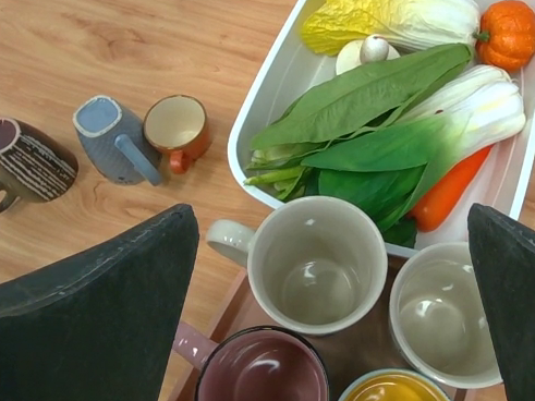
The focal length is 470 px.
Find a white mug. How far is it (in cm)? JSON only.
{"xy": [438, 324], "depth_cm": 41.6}
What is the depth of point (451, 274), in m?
0.36
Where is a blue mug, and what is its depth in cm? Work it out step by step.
Pixel: (124, 157)
Endpoints: (91, 99), (139, 181)
Span in pixels = √((139 − 91)² + (181 − 99)²) = 95 px
Physical span ≈ 9.7 cm
Depth = focal length × physical span / span in pixels = 470 × 9.7 / 95 = 48.0 cm
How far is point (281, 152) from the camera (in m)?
0.45
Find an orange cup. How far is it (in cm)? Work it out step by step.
Pixel: (175, 122)
Endpoints: (158, 101), (201, 155)
Span in pixels = √((201 − 158)² + (155 − 101)²) = 69 px
Physical span ≈ 7.2 cm
Depth = focal length × physical span / span in pixels = 470 × 7.2 / 69 = 49.0 cm
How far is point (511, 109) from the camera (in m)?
0.46
